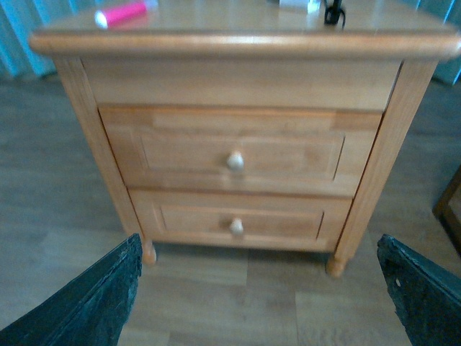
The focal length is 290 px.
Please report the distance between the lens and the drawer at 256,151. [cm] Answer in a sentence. Relative to the camera, the drawer at 256,151 sits at a depth of 40.3 cm.
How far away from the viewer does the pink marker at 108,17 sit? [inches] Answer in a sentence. The pink marker at 108,17 is at a depth of 13.0 in.
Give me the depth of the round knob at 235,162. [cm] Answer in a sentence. From where the picture was taken, the round knob at 235,162 is about 40.9 cm away.
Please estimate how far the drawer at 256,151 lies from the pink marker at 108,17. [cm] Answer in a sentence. The direct distance between the drawer at 256,151 and the pink marker at 108,17 works out to 24.4 cm.
